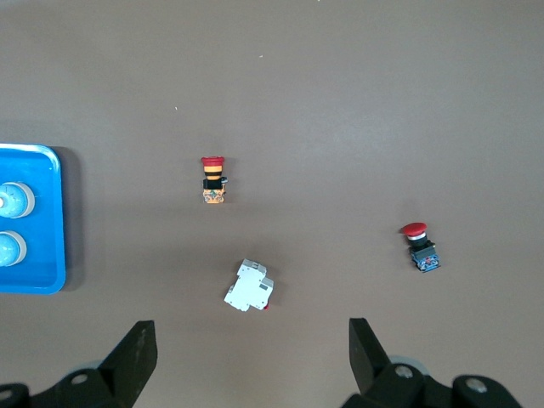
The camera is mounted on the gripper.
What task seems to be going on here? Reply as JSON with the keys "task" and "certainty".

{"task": "possibly picking up the small objects and placing them in the blue tray", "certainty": "medium"}

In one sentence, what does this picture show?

It shows a robot gripper's view of a grey surface with a few small colourful objects scattered on it and part of a blue tray at the left.

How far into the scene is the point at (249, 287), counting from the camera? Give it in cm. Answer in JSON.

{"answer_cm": 56}

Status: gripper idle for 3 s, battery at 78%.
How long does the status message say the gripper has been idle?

3 seconds

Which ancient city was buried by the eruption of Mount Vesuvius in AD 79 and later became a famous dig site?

The Roman city of Pompeii was buried by that eruption.

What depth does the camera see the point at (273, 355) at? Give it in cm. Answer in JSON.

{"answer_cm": 61}

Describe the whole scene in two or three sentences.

A plain grey surface holds three small objects: two with red tops, one with orange and black parts and one with blue and black parts, and a white one. A blue tray with two light blue and white items sticks in from the left edge. Two black gripper fingers show along the bottom.

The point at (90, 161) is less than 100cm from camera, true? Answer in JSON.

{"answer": true}

